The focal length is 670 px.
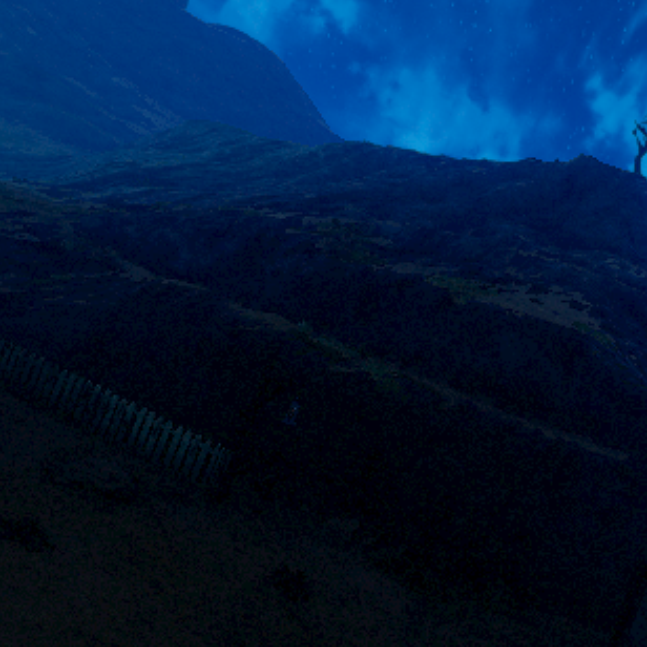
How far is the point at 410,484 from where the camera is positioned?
1443 cm

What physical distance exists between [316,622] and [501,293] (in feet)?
56.0

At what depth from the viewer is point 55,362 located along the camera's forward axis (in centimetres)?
1836

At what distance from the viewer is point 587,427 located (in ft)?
58.9

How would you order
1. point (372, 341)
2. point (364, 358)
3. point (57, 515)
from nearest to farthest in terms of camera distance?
point (57, 515), point (364, 358), point (372, 341)

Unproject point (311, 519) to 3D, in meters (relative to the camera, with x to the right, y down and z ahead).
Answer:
(-0.20, 3.99, 13.51)

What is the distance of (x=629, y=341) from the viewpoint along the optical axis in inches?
954

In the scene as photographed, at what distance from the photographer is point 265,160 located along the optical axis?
6023cm

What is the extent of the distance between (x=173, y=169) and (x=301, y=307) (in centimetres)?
3440

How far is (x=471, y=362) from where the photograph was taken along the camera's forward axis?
19.0 meters

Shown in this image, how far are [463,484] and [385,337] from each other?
6634mm

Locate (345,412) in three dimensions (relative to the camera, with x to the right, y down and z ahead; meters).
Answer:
(0.56, 2.10, 15.71)

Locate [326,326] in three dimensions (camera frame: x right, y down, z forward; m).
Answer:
(0.17, 0.11, 22.25)

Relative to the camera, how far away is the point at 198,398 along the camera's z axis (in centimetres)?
1652

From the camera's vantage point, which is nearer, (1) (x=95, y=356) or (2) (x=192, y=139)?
(1) (x=95, y=356)

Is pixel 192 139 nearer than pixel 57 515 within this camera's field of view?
No

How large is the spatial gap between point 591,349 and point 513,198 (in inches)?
891

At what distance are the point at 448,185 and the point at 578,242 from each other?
10.3 metres

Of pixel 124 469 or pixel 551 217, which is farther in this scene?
pixel 551 217

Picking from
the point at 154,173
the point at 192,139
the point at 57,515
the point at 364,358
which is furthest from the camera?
the point at 192,139

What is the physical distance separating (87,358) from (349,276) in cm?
962

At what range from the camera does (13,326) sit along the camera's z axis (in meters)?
19.6

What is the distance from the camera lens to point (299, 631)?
29.1 ft
